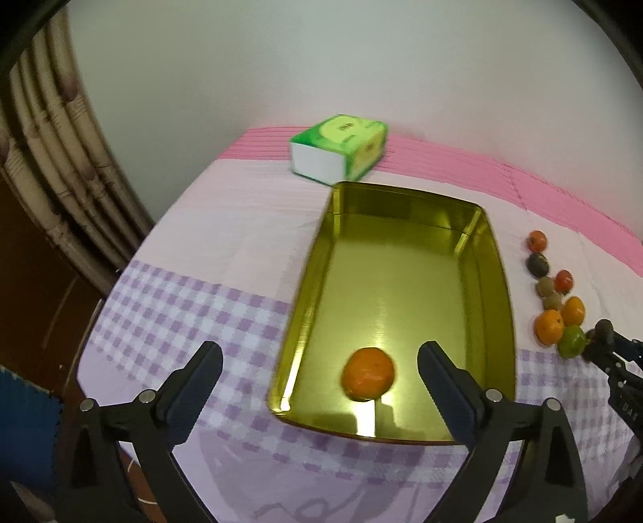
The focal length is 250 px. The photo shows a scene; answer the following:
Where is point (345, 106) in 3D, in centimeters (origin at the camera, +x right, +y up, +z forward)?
(4.9, 32.9, 40.6)

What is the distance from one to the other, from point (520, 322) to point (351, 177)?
0.276m

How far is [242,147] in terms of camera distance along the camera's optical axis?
43.3 centimetres

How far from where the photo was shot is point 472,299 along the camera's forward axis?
0.219m

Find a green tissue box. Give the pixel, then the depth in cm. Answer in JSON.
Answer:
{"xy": [340, 151], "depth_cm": 27.9}

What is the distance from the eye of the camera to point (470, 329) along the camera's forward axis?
0.202 metres

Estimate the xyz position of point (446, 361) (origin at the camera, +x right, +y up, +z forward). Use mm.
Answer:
(50, -35, 86)

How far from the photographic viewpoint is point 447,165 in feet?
1.180

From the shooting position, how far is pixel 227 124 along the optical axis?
495 mm

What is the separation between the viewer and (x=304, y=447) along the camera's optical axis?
15.9 centimetres

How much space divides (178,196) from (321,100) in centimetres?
63.5

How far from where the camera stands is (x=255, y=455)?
0.155 meters

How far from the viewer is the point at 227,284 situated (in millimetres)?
248

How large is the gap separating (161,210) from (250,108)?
0.665 metres

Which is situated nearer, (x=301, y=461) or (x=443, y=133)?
(x=301, y=461)

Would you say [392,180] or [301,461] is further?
[392,180]

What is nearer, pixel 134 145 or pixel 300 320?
pixel 300 320

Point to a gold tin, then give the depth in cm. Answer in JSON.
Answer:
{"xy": [488, 258], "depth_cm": 21.6}

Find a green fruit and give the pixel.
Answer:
(571, 342)

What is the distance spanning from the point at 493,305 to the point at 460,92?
1.265 feet
